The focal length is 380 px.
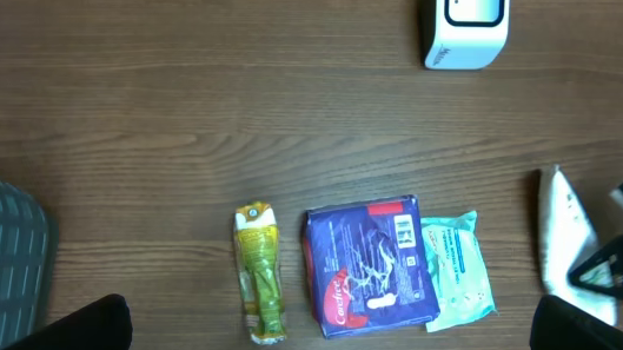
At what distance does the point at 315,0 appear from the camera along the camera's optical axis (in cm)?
50.6

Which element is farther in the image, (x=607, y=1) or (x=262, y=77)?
(x=607, y=1)

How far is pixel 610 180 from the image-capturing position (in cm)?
47.9

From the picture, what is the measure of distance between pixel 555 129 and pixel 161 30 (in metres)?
0.52

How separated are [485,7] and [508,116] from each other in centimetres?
13.9

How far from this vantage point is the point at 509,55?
508mm

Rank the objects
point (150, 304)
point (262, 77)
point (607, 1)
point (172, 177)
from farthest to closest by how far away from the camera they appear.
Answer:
1. point (607, 1)
2. point (262, 77)
3. point (172, 177)
4. point (150, 304)

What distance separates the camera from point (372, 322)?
0.37 meters

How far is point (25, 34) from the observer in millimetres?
470

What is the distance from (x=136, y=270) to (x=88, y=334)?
14.73 inches

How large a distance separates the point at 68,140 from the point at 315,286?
0.33 m

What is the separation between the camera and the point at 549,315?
8.0 cm

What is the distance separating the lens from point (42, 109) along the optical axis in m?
0.45

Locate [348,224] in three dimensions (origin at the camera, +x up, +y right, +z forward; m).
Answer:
(-0.050, 0.037, 0.387)

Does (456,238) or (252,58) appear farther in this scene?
(252,58)

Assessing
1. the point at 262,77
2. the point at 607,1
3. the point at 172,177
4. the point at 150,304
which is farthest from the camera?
the point at 607,1

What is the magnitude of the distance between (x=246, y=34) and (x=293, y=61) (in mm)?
69

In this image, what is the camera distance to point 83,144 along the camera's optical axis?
1.462 feet

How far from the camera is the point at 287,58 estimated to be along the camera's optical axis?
19.12 inches

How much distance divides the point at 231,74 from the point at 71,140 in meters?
0.20

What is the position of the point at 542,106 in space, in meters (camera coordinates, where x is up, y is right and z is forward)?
(0.091, 0.306, 0.495)

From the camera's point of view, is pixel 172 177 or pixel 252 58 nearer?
pixel 172 177

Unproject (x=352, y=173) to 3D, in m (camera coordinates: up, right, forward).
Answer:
(0.001, 0.050, 0.458)
